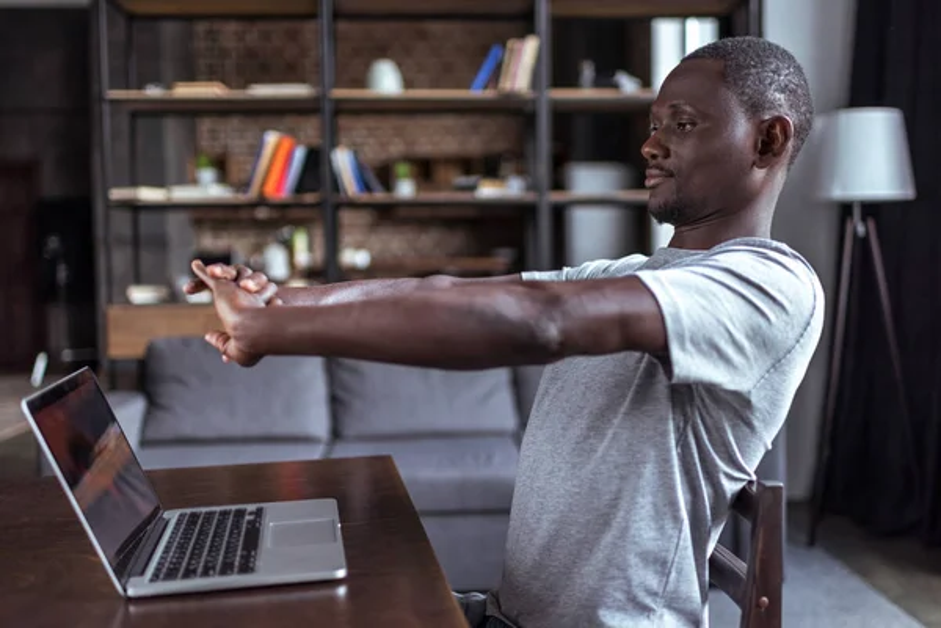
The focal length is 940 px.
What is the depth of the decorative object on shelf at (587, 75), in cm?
396.1
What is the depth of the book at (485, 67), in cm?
388.7
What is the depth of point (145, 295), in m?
3.88
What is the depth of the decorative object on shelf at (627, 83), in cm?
390.8
